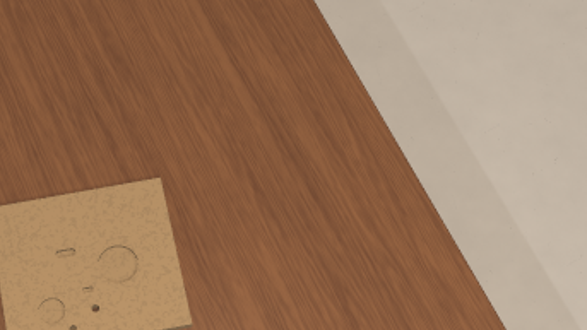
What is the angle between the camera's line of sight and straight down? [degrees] 26°
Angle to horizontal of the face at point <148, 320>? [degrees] 0°
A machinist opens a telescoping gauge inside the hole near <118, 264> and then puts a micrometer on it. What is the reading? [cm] 3 centimetres
